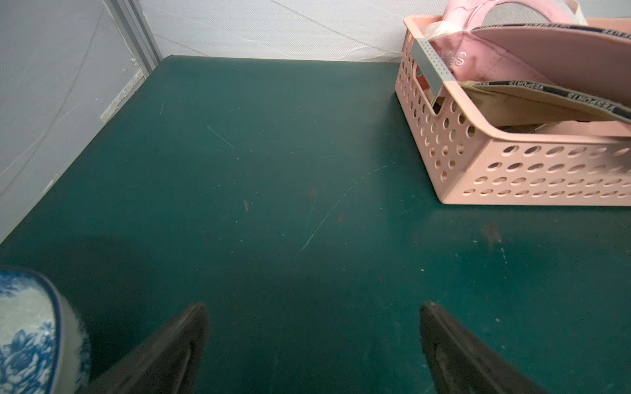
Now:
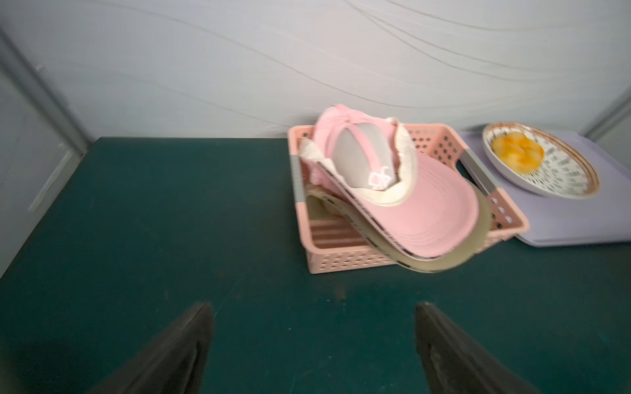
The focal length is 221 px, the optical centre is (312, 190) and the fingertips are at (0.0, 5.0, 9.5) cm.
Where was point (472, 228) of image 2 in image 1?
out of view
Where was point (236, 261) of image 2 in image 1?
[332, 179]
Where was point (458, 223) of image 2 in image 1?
out of view
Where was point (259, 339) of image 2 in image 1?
[379, 276]
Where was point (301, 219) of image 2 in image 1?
[459, 100]
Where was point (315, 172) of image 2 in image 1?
[463, 49]
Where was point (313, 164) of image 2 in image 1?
[460, 37]
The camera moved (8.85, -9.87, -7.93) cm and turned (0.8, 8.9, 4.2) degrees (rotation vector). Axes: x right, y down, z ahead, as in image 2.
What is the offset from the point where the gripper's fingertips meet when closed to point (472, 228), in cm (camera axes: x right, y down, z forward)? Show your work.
In image 1: out of view, so can't triangulate
Depth ≈ 24.0 cm
Right of the camera ≈ 17.4 cm
Down from the camera ≈ 3.9 cm
From the fingertips = (right, down, depth) − fingertips = (17.4, 3.9, 24.0) − (0.0, 5.0, 9.5) = (17.4, -1.1, 14.5) cm
Would the fingertips close on that exact spot? no
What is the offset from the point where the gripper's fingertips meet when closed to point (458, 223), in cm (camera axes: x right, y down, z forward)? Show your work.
In image 1: out of view, so can't triangulate
Depth ≈ 24.5 cm
Right of the camera ≈ 16.3 cm
Down from the camera ≈ 3.4 cm
From the fingertips = (right, down, depth) − fingertips = (16.3, 3.4, 24.5) − (0.0, 5.0, 9.5) = (16.3, -1.6, 15.0) cm
Would the fingertips close on that exact spot? no
